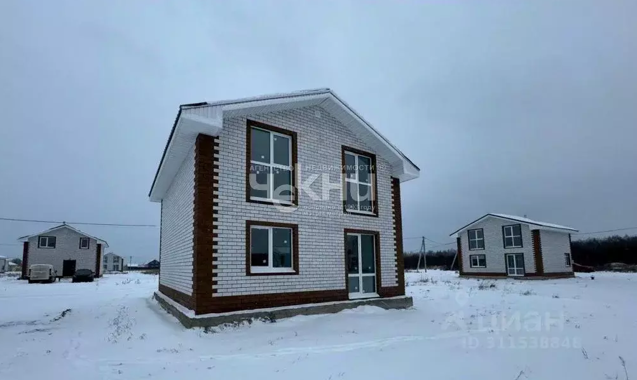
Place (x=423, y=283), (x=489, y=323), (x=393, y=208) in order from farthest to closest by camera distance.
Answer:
(x=423, y=283)
(x=393, y=208)
(x=489, y=323)

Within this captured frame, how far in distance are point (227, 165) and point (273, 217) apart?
6.02 feet

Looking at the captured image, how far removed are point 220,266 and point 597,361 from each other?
7.45m

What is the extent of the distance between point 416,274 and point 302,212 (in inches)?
1261

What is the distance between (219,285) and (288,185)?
3382 mm

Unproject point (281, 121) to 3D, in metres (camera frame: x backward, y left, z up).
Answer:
(-10.75, 1.07, 1.98)

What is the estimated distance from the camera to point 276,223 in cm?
1004

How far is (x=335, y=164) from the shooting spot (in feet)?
38.6

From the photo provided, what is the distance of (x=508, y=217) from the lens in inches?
1231

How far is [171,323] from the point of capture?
9.35 meters

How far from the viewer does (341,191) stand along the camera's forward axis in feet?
38.4

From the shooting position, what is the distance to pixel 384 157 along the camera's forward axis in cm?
1338

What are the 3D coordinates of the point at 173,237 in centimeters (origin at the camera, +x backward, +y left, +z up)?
(-1232, 477, -158)

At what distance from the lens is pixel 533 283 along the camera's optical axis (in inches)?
968

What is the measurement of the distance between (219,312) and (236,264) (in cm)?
115

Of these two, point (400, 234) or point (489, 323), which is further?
point (400, 234)

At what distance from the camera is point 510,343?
729 centimetres

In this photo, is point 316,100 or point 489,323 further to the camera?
point 316,100

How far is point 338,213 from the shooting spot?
11415 mm

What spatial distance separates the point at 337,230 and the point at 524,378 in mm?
6500

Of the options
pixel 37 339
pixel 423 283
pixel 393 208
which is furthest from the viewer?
pixel 423 283

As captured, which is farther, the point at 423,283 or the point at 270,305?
the point at 423,283

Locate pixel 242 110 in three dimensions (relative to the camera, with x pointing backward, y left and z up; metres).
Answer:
(-9.66, 1.96, 2.06)
